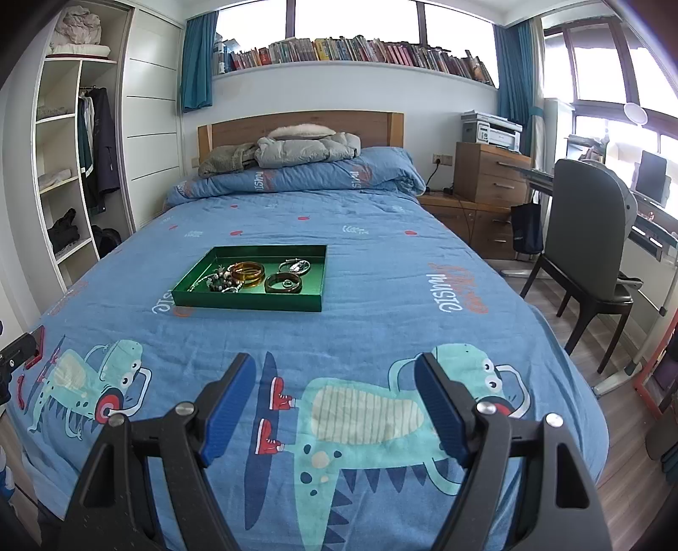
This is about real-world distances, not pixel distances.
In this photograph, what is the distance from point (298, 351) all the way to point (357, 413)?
0.128m

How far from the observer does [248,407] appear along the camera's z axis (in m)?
0.285

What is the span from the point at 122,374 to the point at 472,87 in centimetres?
252.0

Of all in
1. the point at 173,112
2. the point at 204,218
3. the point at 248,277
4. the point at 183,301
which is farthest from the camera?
the point at 173,112

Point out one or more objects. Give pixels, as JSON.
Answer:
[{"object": "amber bangle", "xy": [248, 271]}, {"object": "chair", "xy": [589, 258]}, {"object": "silver bracelet", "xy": [295, 265]}, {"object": "beaded string", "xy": [220, 281]}, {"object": "dark brown bangle", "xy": [283, 282]}]

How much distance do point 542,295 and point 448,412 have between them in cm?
188.0

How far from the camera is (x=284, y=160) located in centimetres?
131.6

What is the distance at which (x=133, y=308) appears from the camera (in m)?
0.444

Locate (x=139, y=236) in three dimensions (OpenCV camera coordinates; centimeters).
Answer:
(-86.0, -21.5, 88.8)

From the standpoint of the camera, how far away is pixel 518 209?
4.593 ft

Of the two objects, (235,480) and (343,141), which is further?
(343,141)

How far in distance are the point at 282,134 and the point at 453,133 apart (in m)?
1.313

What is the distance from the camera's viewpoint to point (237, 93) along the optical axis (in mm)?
1494

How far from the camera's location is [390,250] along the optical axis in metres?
0.687

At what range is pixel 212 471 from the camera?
20.6cm

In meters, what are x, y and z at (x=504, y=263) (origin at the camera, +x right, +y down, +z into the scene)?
(1.298, -0.166, 1.702)

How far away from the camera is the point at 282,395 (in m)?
0.303

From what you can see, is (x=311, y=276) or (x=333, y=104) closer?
(x=311, y=276)
